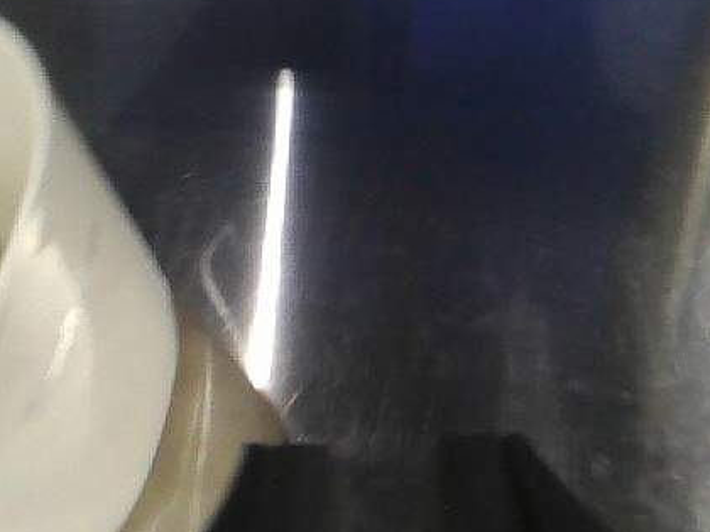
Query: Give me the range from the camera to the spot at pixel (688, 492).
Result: 24.5 centimetres, roughly.
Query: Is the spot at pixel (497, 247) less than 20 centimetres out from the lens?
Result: No
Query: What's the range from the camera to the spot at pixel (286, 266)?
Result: 29.1 centimetres, roughly.
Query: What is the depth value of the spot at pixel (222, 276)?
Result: About 29.3 centimetres.
